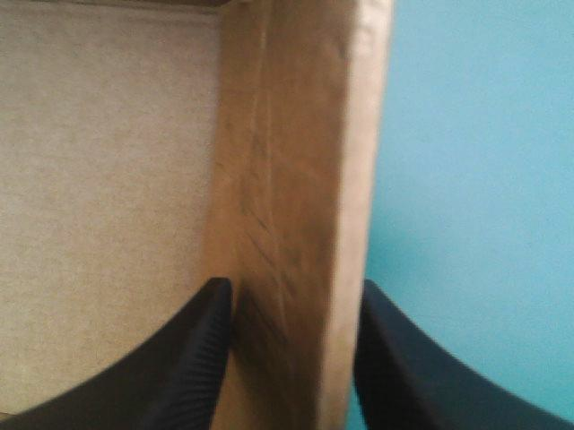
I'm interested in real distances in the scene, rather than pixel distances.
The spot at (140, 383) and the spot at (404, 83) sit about sixteen centimetres from each other.
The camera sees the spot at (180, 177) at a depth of seventeen centimetres.
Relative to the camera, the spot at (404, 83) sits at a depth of nineteen centimetres.
